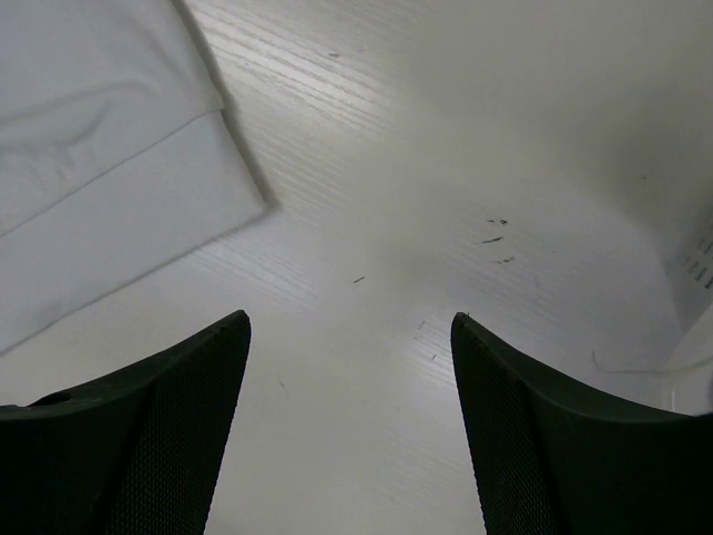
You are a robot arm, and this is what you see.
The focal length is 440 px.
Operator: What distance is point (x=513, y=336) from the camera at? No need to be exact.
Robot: 26 cm
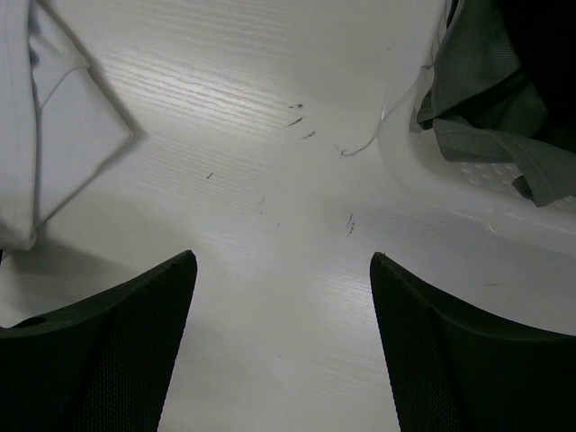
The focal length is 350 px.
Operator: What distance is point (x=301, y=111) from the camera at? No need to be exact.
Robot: 26 cm
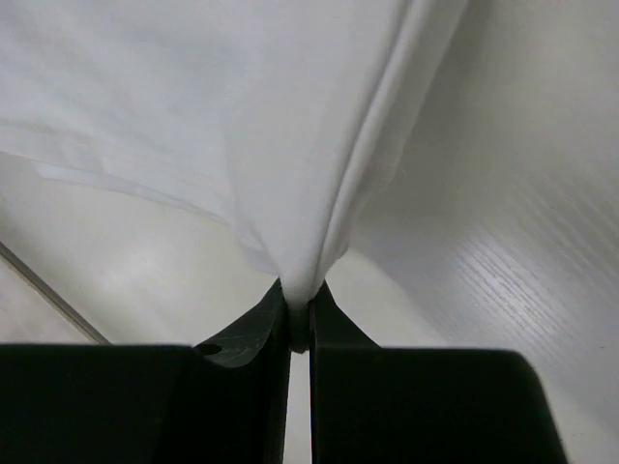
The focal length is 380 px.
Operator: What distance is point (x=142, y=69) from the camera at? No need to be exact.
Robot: 19 cm
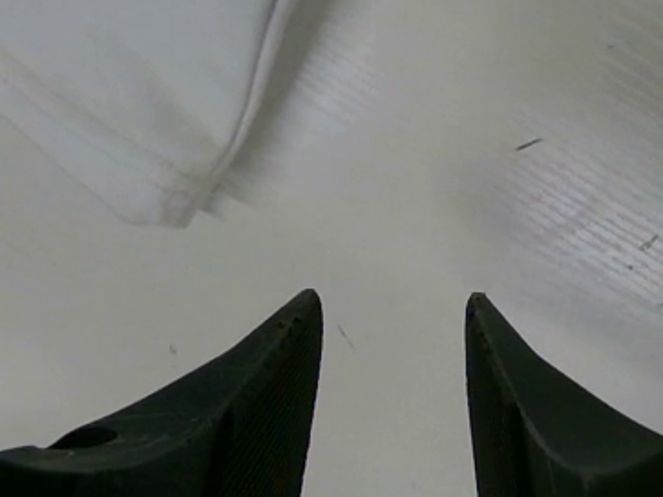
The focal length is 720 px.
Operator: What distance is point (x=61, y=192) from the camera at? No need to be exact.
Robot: 26 cm
